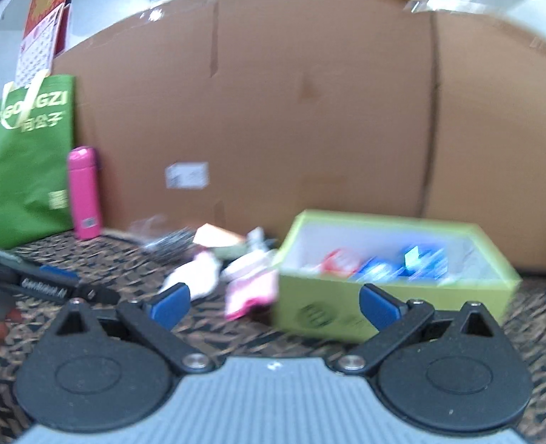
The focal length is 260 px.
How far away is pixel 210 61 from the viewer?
36.2 cm

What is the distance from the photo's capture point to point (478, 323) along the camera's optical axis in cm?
6.7

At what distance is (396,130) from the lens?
334 millimetres

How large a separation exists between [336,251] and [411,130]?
211mm

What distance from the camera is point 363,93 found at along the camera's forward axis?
32.8cm

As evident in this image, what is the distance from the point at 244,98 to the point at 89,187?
37.7 cm

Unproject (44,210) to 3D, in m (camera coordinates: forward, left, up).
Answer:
(0.448, 0.530, 0.027)

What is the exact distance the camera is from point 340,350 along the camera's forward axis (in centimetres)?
25.7

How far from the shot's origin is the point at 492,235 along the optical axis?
0.331 metres

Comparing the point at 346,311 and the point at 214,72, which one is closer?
the point at 346,311

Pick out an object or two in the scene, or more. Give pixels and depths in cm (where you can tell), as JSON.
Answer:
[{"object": "large cardboard box wall", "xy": [308, 114], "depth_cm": 35.9}, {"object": "pink bottle", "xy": [83, 192], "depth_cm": 45.8}, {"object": "green bag", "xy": [27, 160]}, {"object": "lime green box", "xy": [344, 310], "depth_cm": 25.1}]

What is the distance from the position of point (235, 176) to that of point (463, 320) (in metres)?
0.389

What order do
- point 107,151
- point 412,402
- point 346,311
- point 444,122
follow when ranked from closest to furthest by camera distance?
point 412,402 → point 346,311 → point 444,122 → point 107,151

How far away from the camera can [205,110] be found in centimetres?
39.4

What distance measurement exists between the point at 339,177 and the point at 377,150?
0.229 ft

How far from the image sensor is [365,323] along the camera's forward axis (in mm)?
250

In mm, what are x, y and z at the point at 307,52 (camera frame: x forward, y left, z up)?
(324, -51, 243)

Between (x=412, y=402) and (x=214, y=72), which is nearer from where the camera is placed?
(x=412, y=402)
